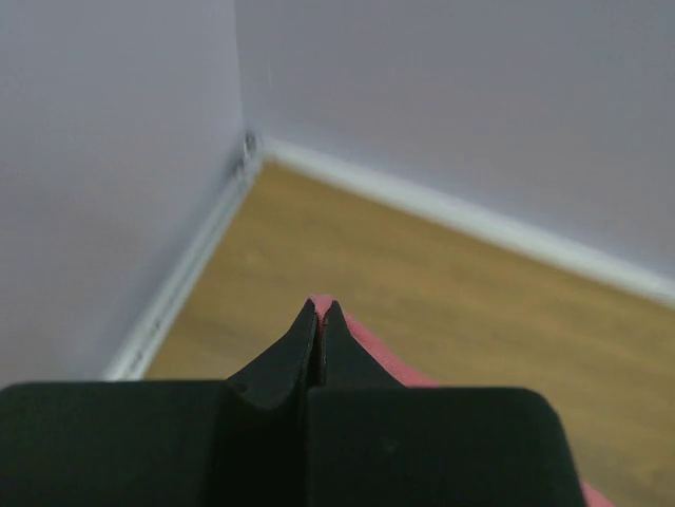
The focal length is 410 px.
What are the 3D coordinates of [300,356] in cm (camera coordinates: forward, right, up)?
(9.3, -0.9, -2.2)

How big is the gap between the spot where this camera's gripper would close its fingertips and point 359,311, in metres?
0.379

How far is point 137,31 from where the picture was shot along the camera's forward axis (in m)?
0.316

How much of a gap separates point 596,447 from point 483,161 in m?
0.365

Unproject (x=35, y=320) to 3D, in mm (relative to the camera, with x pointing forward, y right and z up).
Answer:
(316, -236, -48)

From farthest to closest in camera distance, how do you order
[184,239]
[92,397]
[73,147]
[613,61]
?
[184,239] > [613,61] > [73,147] > [92,397]

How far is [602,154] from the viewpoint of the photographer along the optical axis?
0.458 m

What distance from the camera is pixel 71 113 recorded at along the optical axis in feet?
0.922

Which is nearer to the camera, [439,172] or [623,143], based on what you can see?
[623,143]

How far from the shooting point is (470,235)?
61.7cm

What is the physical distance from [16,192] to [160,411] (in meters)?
0.304

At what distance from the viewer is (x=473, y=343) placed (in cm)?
52.3

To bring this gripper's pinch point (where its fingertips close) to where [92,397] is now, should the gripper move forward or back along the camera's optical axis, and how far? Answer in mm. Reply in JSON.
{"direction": "back", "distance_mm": 116}

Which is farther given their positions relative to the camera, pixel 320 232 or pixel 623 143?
pixel 320 232

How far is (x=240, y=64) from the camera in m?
0.512

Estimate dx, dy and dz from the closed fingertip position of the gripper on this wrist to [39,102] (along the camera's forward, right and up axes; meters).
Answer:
(0.106, -0.181, 0.116)

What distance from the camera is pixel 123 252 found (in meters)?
0.402

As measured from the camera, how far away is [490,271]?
587 millimetres

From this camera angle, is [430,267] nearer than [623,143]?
No

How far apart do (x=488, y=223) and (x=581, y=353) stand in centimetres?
21.2

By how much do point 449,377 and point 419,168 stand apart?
27.4 centimetres

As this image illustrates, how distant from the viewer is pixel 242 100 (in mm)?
554

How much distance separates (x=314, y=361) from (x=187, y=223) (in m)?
0.466

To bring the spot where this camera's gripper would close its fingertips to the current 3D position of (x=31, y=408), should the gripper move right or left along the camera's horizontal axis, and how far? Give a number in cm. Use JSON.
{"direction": "left", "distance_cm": 1.8}

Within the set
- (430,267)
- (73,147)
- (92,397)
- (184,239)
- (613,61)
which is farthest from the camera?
(430,267)

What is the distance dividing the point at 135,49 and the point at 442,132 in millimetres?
340

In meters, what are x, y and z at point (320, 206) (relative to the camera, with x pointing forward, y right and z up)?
(0.604, -0.029, 0.076)
